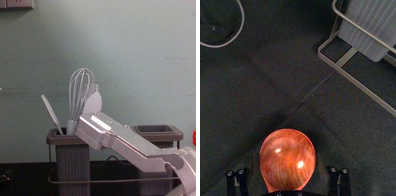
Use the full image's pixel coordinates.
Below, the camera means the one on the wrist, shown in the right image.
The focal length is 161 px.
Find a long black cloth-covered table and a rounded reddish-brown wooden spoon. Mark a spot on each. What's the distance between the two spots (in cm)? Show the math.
Long black cloth-covered table: pixel (246, 110), depth ≈ 22.2 cm
Rounded reddish-brown wooden spoon: pixel (287, 160), depth ≈ 16.5 cm
Offset in the image plane ≈ 6.9 cm
Depth offset = 22.2 − 16.5 = 5.7 cm
Straight-line distance = √(offset in the image plane² + depth offset²) = √(6.9² + 5.7²) = 8.9 cm
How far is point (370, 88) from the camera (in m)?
0.218
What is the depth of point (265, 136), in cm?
20.9
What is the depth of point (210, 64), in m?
0.250
